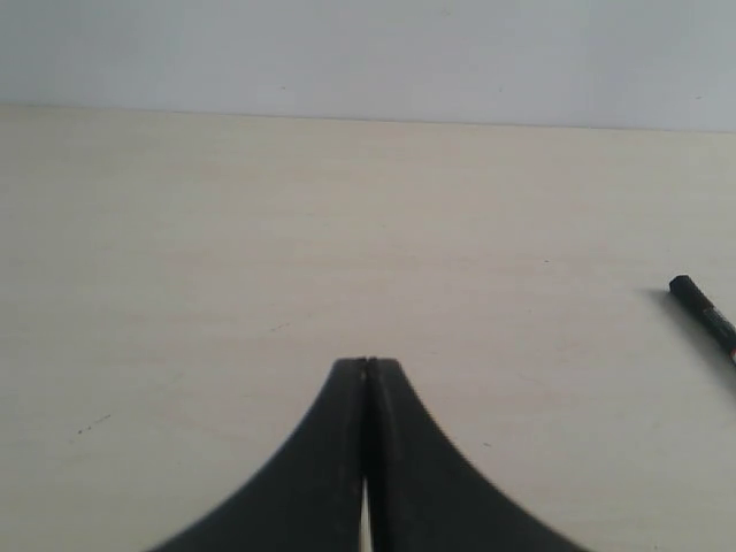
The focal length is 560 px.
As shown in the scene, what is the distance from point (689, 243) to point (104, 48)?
0.597 metres

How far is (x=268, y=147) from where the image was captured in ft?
1.937

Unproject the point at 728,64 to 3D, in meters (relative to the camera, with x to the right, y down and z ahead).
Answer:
(0.415, -0.213, 0.655)

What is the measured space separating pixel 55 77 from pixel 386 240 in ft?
1.394

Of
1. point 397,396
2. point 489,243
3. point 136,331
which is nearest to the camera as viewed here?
point 397,396

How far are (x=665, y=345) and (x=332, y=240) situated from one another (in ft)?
0.817

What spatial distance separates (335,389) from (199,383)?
0.845ft

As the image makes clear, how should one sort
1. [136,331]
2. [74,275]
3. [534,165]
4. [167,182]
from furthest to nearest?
[534,165], [167,182], [74,275], [136,331]

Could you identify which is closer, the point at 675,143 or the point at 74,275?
the point at 74,275

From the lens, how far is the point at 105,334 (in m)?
0.363

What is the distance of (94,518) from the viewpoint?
268mm

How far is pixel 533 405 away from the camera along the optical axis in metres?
0.332

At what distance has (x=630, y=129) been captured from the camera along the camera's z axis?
0.676 m

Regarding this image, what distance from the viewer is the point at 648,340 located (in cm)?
38.0

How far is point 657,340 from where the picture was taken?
0.380 meters

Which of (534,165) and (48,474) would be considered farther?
(534,165)

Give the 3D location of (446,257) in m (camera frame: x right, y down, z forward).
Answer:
(0.064, 0.005, 0.447)

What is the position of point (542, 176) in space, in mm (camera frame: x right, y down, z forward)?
(176, -74, 568)

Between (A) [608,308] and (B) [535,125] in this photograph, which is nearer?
(A) [608,308]

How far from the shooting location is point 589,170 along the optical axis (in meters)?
0.583

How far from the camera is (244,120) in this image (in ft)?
2.114

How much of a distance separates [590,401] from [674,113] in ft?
1.627

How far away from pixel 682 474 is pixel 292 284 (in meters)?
0.263
